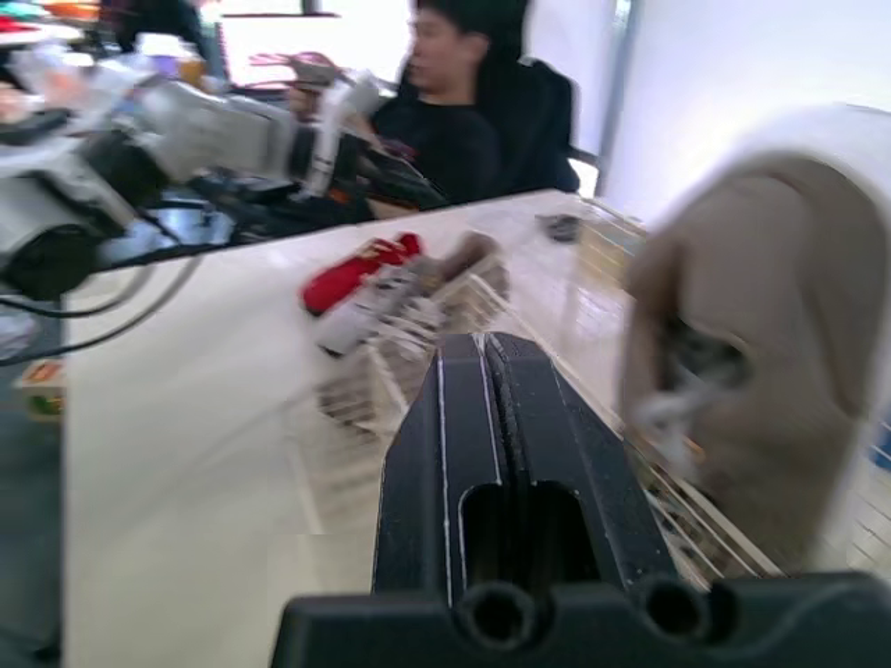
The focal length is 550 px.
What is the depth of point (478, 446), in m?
0.067
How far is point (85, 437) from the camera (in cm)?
46.3
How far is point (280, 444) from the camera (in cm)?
46.7
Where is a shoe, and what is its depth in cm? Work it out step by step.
Pixel: (338, 281)
Opposite edges: (304, 304), (417, 235)
Size in the image = sqrt((417 - 304)**2 + (304 - 235)**2) = 132 px
Real size ~ 15.9 cm
Distance = focal length * real size / size in the image = 550 * 15.9 / 132 = 66.2 cm
